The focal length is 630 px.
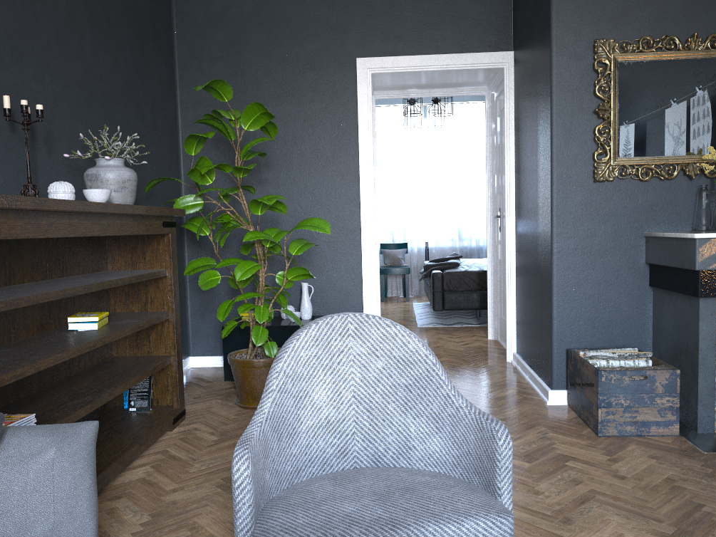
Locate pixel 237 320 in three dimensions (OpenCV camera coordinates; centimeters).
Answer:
(-88, 38, 463)

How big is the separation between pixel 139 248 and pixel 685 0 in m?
3.25

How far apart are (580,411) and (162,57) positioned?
11.8 ft

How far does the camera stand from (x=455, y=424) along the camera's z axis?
1593 mm

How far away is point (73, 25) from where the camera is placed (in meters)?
3.25

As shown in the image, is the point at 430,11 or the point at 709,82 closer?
the point at 709,82

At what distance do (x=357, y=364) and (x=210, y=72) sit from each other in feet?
12.1

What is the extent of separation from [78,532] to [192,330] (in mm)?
3534

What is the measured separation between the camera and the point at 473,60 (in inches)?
181

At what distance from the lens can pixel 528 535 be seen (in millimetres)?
2095

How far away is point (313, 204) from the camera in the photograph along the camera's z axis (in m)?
4.77

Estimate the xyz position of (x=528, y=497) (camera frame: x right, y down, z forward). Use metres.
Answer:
(0.65, 0.87, 2.39)

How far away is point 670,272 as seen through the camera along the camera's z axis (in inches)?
128

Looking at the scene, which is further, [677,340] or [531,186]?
[531,186]

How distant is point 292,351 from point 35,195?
160cm

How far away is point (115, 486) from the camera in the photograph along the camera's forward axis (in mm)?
2608

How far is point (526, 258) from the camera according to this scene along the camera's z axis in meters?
4.26

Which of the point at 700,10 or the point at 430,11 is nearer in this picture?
the point at 700,10

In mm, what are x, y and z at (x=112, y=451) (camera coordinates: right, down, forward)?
(-1084, 806, 2779)

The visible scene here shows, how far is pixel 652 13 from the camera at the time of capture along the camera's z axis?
3.45 metres

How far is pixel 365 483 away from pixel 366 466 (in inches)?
5.5

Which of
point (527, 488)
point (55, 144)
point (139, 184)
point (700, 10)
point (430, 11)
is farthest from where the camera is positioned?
point (430, 11)

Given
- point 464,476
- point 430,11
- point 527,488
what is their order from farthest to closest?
1. point 430,11
2. point 527,488
3. point 464,476
